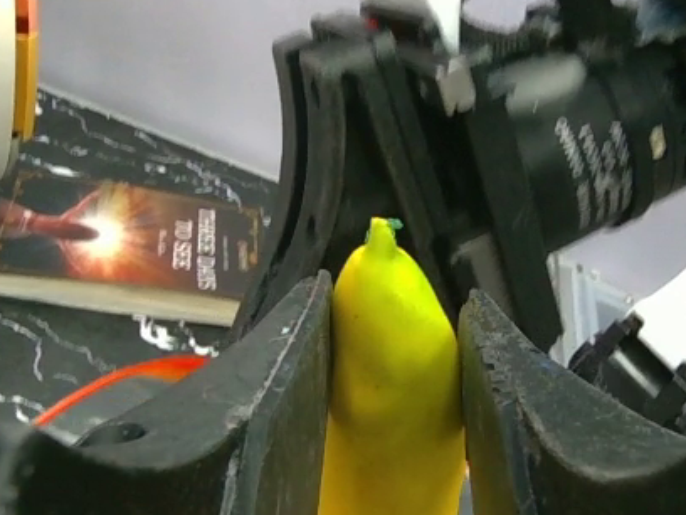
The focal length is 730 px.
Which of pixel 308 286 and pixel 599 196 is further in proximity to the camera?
pixel 599 196

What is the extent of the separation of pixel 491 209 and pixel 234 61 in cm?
60.8

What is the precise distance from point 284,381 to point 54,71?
2.507 ft

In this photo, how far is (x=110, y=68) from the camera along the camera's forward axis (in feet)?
2.479

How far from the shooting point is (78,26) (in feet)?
2.418

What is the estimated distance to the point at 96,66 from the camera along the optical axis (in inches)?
29.88

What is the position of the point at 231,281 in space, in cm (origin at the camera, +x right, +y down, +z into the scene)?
(-8.6, 1.8, 58.3)

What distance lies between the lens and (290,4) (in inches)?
26.53

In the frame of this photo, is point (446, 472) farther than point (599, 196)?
No

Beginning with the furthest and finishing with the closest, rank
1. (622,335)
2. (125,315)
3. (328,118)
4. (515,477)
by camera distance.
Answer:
1. (125,315)
2. (622,335)
3. (328,118)
4. (515,477)

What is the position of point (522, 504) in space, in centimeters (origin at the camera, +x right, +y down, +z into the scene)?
(2.0, 2.7, 7.9)

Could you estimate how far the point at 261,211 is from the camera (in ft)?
2.234

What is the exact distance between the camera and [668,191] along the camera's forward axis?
188 millimetres

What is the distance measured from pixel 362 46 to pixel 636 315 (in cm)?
37.3

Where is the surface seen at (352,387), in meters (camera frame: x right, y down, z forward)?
(0.002, 0.023, 0.132)

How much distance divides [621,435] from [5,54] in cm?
46.5

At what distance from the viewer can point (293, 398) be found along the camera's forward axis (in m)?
0.102

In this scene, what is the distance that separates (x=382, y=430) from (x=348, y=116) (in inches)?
2.58

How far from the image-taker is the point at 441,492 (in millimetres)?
139

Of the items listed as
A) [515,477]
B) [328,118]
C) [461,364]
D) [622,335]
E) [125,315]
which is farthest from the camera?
[125,315]

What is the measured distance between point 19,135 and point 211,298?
0.568 ft

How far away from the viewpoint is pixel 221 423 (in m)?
0.082

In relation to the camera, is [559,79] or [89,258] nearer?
[559,79]
